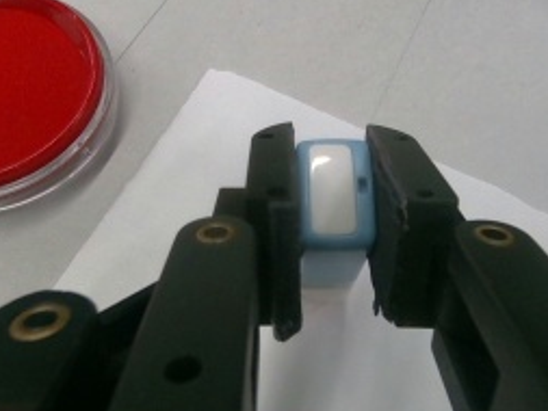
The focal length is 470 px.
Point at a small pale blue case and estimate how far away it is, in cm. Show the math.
Pixel: (332, 161)
Edges: (333, 139), (339, 249)
Apparent size = √((339 - 333)² + (249 - 139)²) = 110 px
Actual size ≈ 2.5 cm
Distance = focal length × actual size / apparent size = 470 × 2.5 / 110 = 10.7 cm
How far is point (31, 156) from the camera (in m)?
0.13
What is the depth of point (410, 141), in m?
0.11
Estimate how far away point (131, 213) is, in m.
0.14
